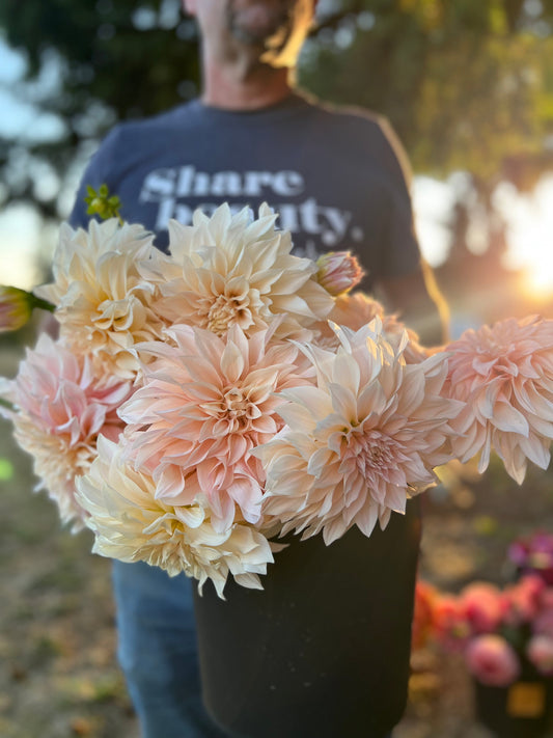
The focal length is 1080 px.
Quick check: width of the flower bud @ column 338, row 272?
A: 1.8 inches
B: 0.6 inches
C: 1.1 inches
A
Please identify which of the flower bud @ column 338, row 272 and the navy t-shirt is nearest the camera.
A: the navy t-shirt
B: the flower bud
B
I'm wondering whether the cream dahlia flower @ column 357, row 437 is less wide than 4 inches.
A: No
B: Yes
A
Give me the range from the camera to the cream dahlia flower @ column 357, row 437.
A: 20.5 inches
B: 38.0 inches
B
